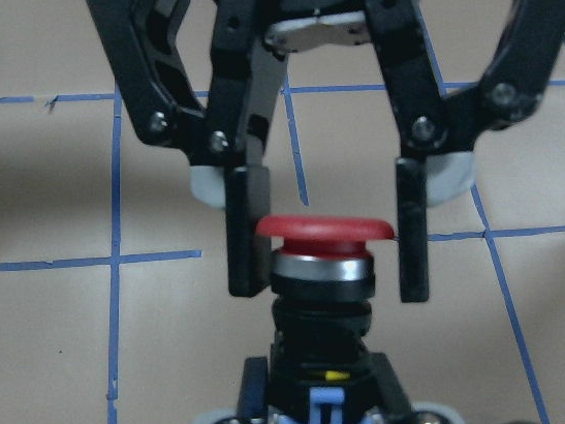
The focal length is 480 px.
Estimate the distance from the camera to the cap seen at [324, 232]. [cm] 13.1 centimetres.
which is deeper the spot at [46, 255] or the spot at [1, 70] The spot at [1, 70].
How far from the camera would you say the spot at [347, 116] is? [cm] 69.3 centimetres.
